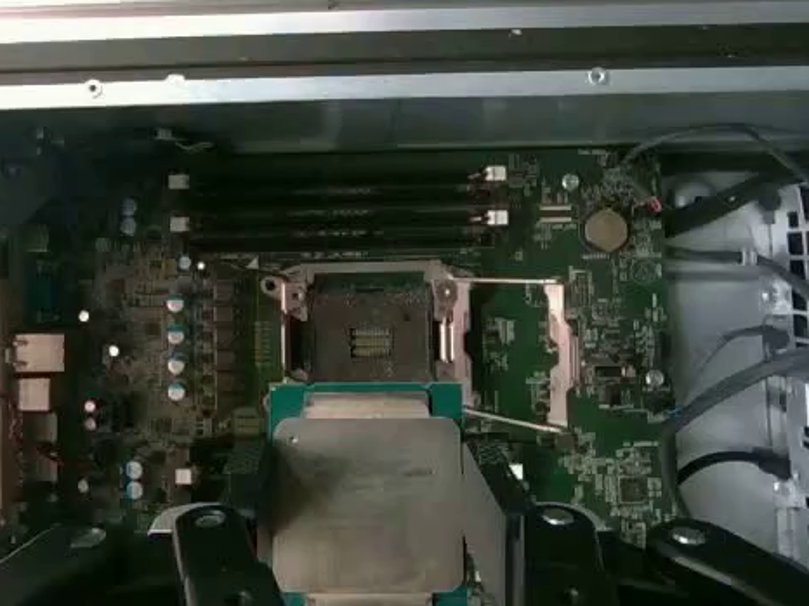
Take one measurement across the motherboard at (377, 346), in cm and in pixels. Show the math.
True size ≈ 28.1 cm
Edges: (66, 346), (665, 346)
Apparent size = 665 − 66 = 599 px
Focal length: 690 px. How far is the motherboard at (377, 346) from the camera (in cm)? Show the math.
Depth = focal length × true size / apparent size = 690 × 28.1 / 599 = 32.4 cm
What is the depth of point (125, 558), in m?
0.108
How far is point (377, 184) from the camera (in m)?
0.333
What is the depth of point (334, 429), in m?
0.156
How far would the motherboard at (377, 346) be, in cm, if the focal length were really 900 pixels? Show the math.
Depth = focal length × true size / apparent size = 900 × 28.1 / 599 = 42.2 cm
